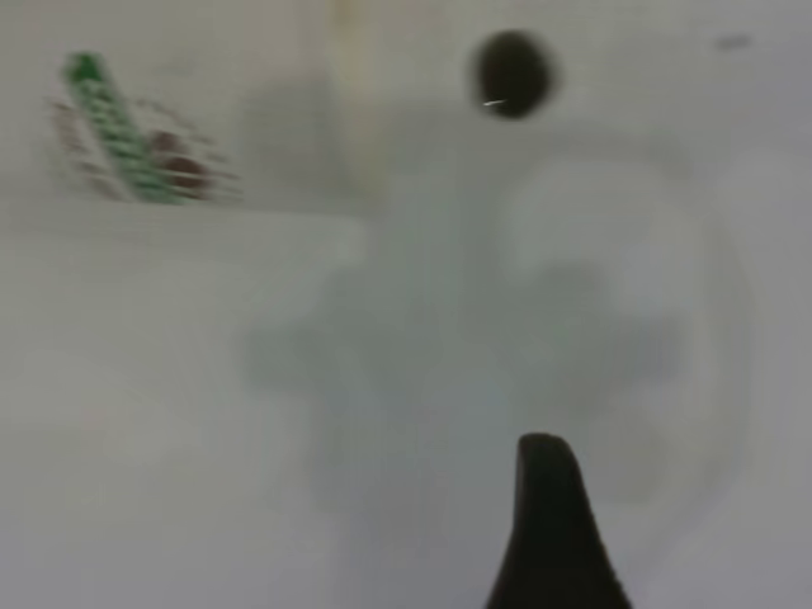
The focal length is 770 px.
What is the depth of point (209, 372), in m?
0.297
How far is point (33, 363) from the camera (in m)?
0.292
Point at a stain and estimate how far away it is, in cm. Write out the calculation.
Pixel: (513, 74)
Opposite edges: (489, 110), (536, 38)
Size in pixels = √((536 - 489)² + (110 - 38)²) = 86 px
True size ≈ 3.0 cm
Distance from the camera = focal length × true size / size in pixels = 770 × 3.0 / 86 = 26.9 cm
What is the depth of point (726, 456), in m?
0.313
